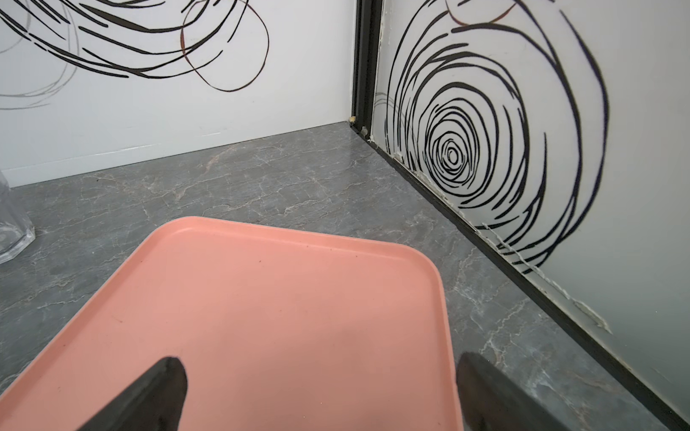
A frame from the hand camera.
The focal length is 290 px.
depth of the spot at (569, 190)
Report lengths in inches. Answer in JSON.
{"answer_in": 10.3}
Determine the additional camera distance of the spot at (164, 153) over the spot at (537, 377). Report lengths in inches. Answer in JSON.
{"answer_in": 9.1}
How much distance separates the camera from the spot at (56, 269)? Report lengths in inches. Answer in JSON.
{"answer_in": 9.6}
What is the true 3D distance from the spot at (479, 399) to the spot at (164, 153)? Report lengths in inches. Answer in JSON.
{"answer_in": 19.5}
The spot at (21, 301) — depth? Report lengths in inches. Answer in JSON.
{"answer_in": 8.7}
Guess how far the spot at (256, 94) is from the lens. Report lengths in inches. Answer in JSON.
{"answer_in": 17.5}
